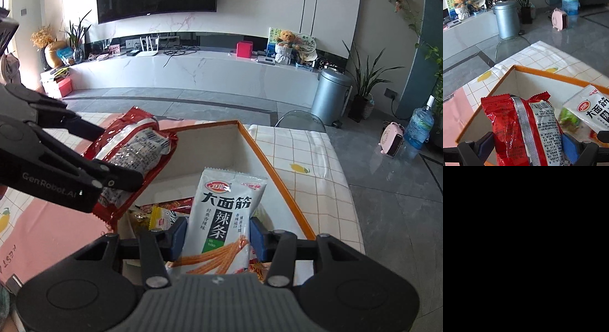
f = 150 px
[INFO] the red snack packet at (524,134) to the white packet at (598,114) straight line: 108 mm
[INFO] the white packet at (598,114) observed depth: 173 mm
[INFO] measured depth of the red snack packet at (524,134): 122 mm
[INFO] farthest of pixel (493,62) and pixel (464,98): pixel (493,62)
[INFO] pixel (493,62) to pixel (548,66) dist: 875 mm
[INFO] less depth (pixel (486,22) vs pixel (455,133)): pixel (455,133)
